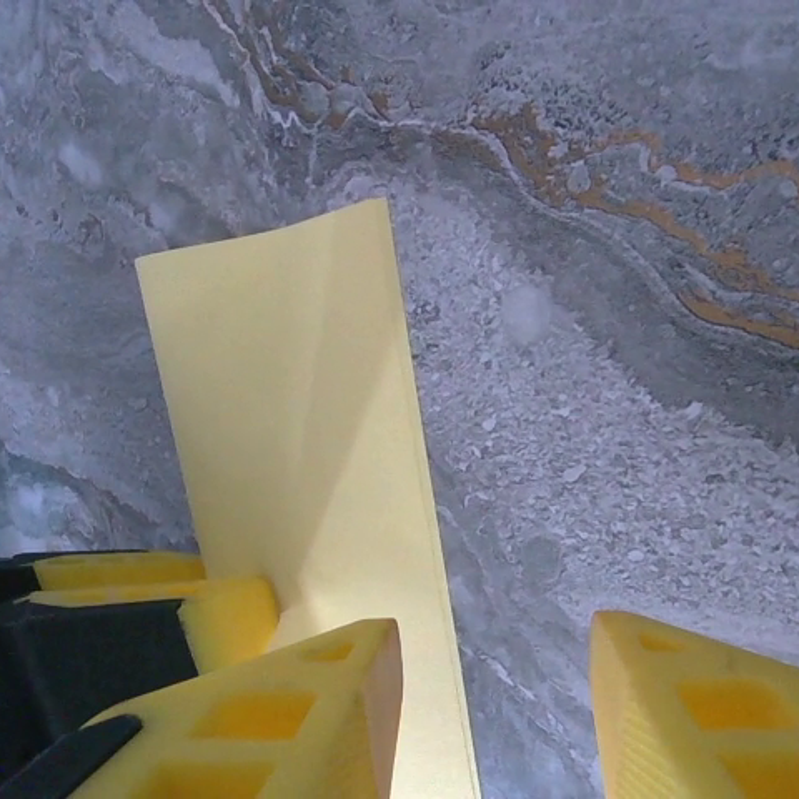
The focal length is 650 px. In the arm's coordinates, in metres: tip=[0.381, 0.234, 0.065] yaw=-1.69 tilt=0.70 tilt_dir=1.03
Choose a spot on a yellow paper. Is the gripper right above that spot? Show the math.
Yellow paper: at (278, 328)
Going straight down, the gripper lands at: (639, 542)
Offset right in the image ~ -0.109 m
Offset up in the image ~ 0.040 m
Image right, in the arm's axes = (cos(yaw), sin(yaw)) = (cos(-1.69), sin(-1.69)) = (-0.119, -0.993)
Image up, in the arm's axes = (-sin(yaw), cos(yaw)) = (0.993, -0.119)
Move = offset right * image right + offset up * image up = -0.109 * (-0.119, -0.993) + 0.040 * (0.993, -0.119) = (0.053, 0.103) m
Goal = tip + move = (0.381, 0.234) + (0.053, 0.103) = (0.434, 0.337) m
Length of the move = sqrt(0.053**2 + 0.103**2) = 0.116 m
Lined up (within 0.02 m)? 0.116 >= 0.02, so no
